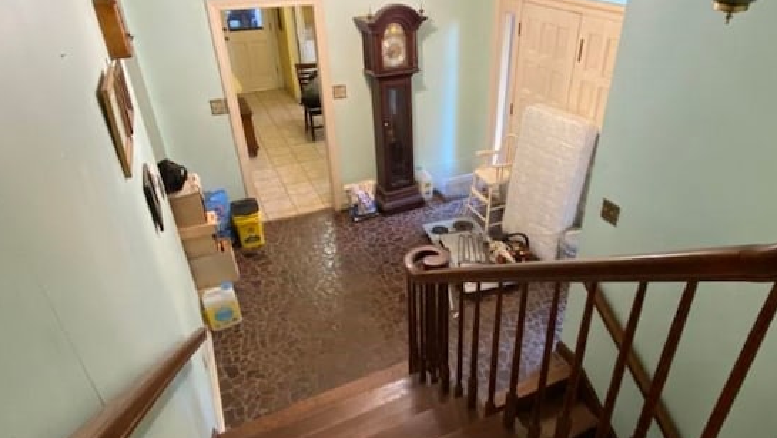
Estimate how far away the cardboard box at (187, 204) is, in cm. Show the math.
Edge pixels: (188, 174), (196, 225)
Real size ~ 36.0 cm
Size in the image = sqrt((196 - 188)**2 + (225 - 174)**2) = 52 px
Focal length ~ 500 px
Depth = focal length * real size / size in the image = 500 * 36.0 / 52 = 346.2 cm
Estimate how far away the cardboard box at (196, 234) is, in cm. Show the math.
Edge pixels: (206, 213), (216, 248)
Real size ~ 26.4 cm
Size in the image = sqrt((216 - 206)**2 + (248 - 213)**2) = 36 px
Depth = focal length * real size / size in the image = 500 * 26.4 / 36 = 366.7 cm
